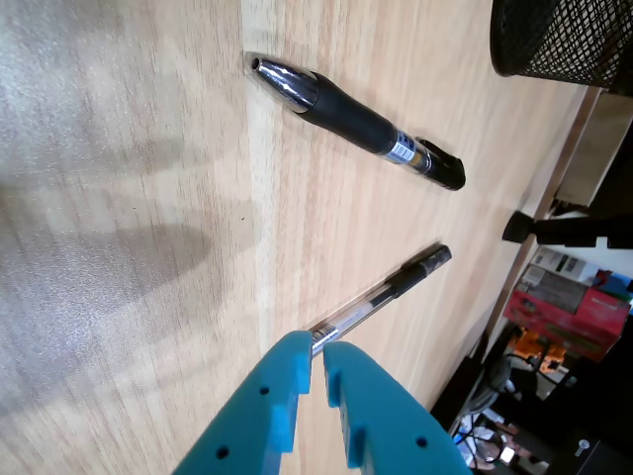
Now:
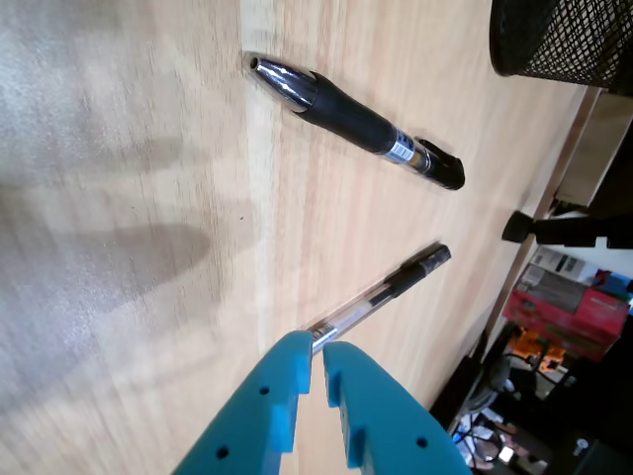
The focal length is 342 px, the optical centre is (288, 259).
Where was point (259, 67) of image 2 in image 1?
moved
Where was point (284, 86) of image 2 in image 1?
moved
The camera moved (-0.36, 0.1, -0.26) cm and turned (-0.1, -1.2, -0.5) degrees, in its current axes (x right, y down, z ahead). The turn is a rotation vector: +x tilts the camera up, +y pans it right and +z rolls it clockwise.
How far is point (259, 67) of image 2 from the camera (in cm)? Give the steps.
Match in image 1: it moved, so can't triangulate
Depth by eye ≈ 10.0 cm
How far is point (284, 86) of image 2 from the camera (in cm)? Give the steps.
Match in image 1: it moved, so can't triangulate
Depth by eye ≈ 10.3 cm
